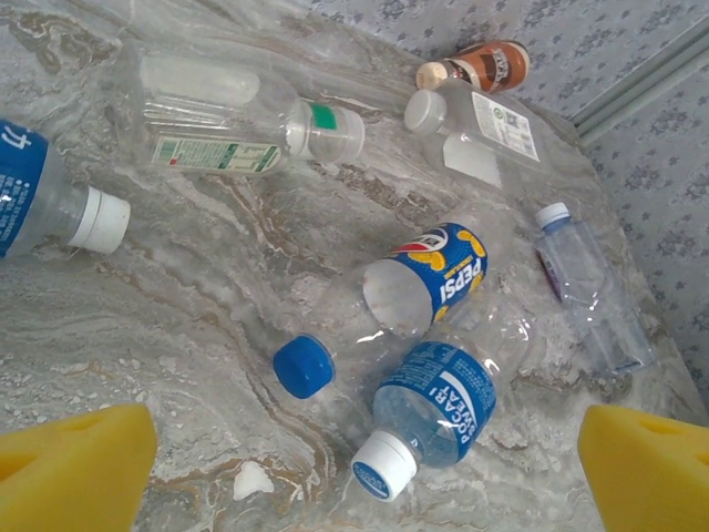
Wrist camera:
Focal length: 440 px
Q: Between saying the green-white label seen at x=218, y=156 is on the photo's right and saying it is on the photo's left, which is accurate, the second or the first?
a. the second
b. the first
A: a
Q: Would the green-white label seen at x=218, y=156 survive a crop that discards everything to the right of the gripper?
a. yes
b. no
A: a
